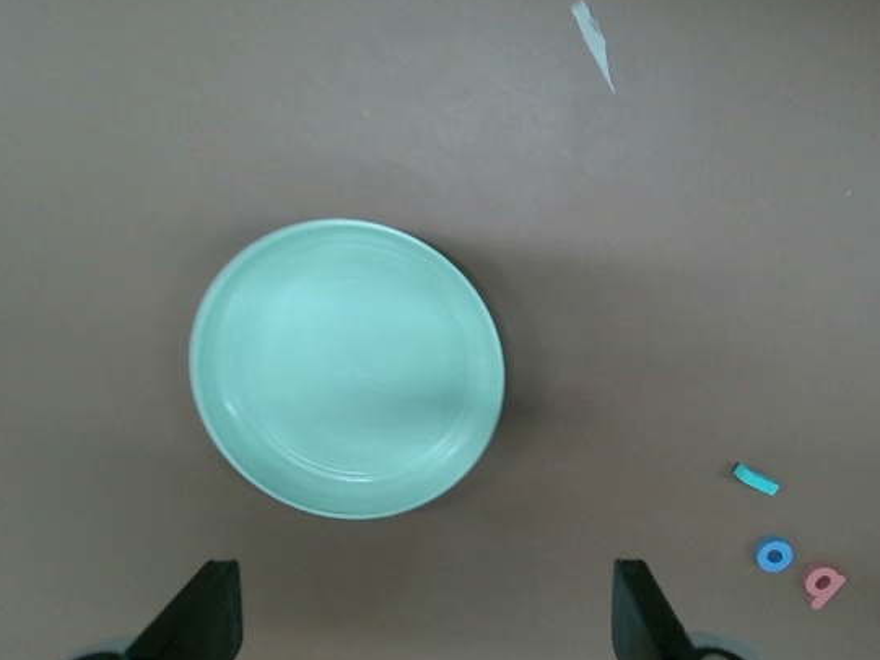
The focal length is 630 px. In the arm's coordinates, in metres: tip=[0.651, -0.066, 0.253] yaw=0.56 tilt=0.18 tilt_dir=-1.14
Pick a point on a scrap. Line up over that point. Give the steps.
Scrap: pixel (597, 43)
Spot straight below the gripper: (461, 327)
Error right in the picture ≈ 0.083 m
Error up in the picture ≈ 0.171 m
Picture right, in the arm's axes = (cos(yaw), sin(yaw)) = (cos(0.56), sin(0.56)) = (0.847, 0.531)
Picture up, in the arm's axes = (-sin(yaw), cos(yaw)) = (-0.531, 0.847)
Move = error right * picture right + error up * picture up = 0.083 * (0.847, 0.531) + 0.171 * (-0.531, 0.847) = (-0.021, 0.189) m
Target = tip + move = (0.651, -0.066) + (-0.021, 0.189) = (0.630, 0.123) m
Length of the move = sqrt((-0.021)^2 + 0.189^2) = 0.190 m
Lined up to begin with (within 0.02 m)? 0.190 >= 0.02, so no
